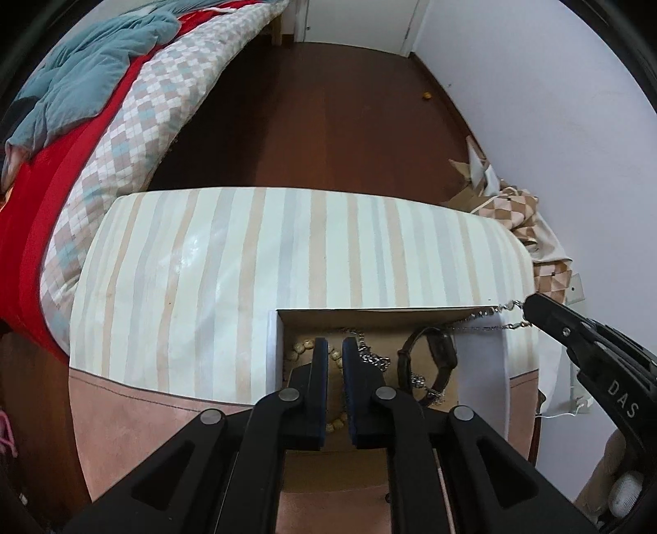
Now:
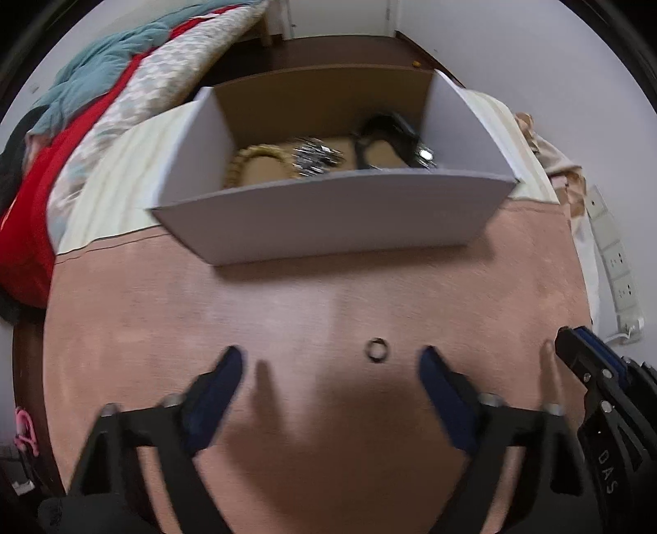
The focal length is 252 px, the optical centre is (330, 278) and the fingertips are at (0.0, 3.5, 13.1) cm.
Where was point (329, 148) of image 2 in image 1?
[379, 359]
